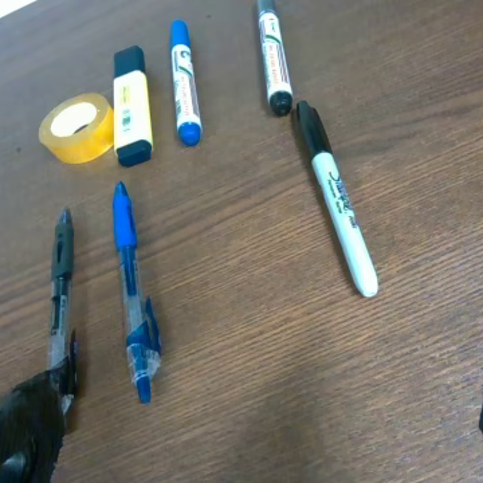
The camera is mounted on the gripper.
With 5.2 centimetres more along my pointing direction, would I still be short of the blue pen at (130, 295)? (yes/no)
Yes

Along the gripper's forward direction, how far do the fingertips have left to the black pen at (61, 290)? Measure in centimeters.
14.1

Is the black pen at (61, 290) located on the left relative to the gripper in this image? (yes/no)
Yes

